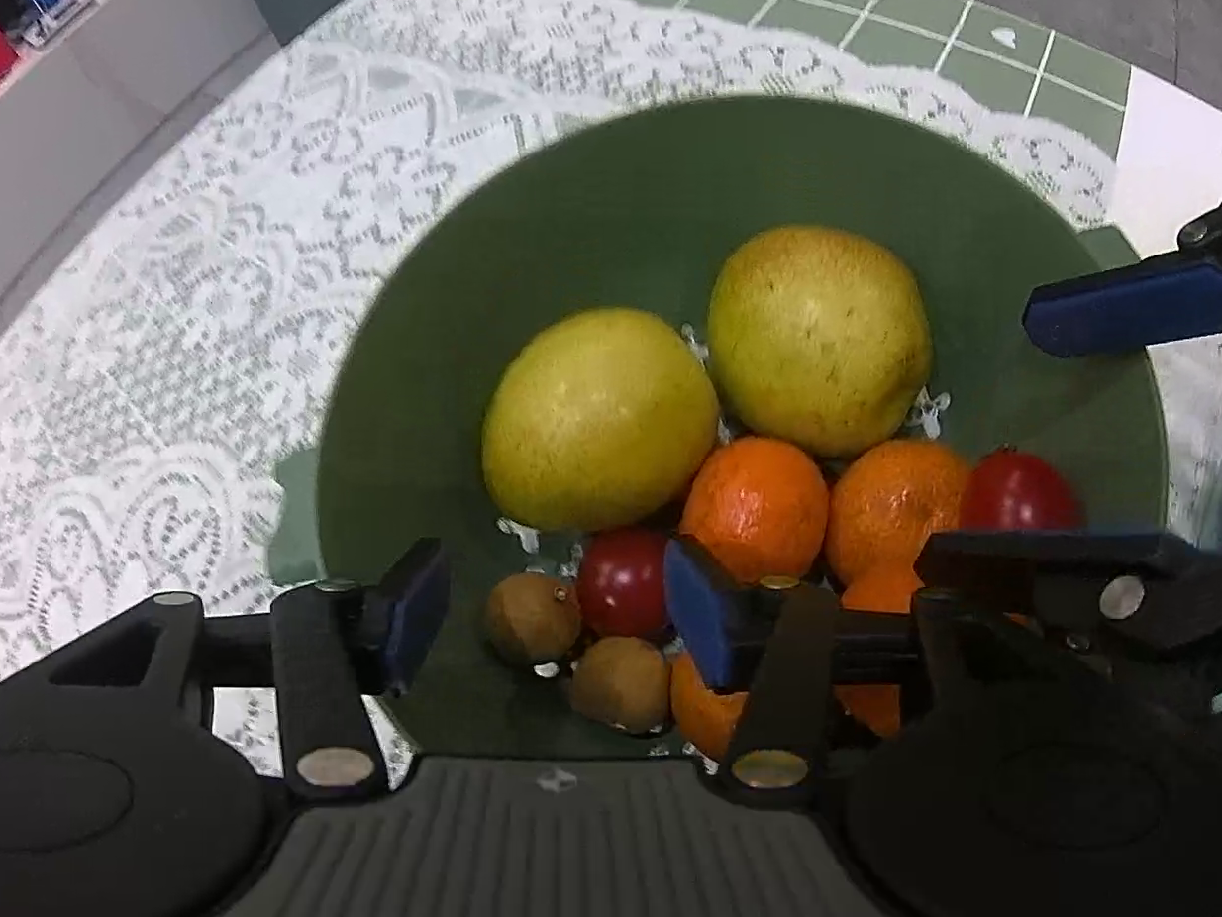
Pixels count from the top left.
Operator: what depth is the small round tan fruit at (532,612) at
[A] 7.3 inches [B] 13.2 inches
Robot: A
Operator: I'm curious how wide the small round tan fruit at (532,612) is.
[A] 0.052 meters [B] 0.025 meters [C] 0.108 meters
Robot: B
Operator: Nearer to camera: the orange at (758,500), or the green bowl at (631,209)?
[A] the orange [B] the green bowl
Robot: A
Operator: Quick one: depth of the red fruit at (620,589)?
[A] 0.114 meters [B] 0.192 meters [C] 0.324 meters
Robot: B
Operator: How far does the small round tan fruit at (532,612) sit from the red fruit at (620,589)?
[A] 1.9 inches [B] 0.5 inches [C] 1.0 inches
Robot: C
